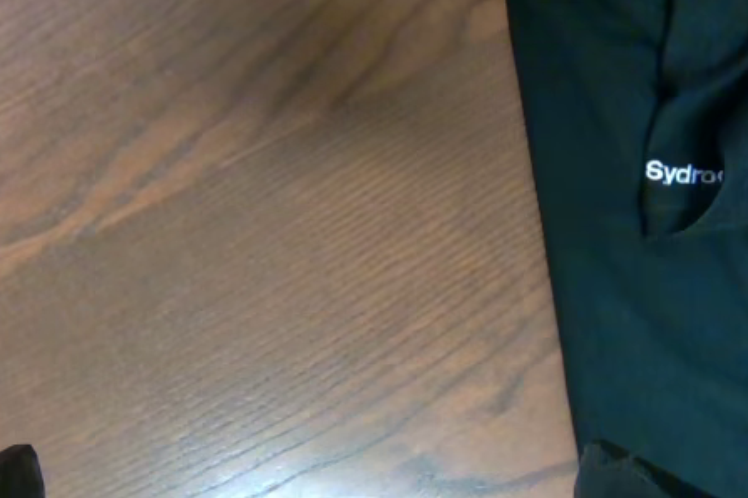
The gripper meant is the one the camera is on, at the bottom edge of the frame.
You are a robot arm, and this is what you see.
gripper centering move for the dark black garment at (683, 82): right 18.0 cm / up 5.4 cm
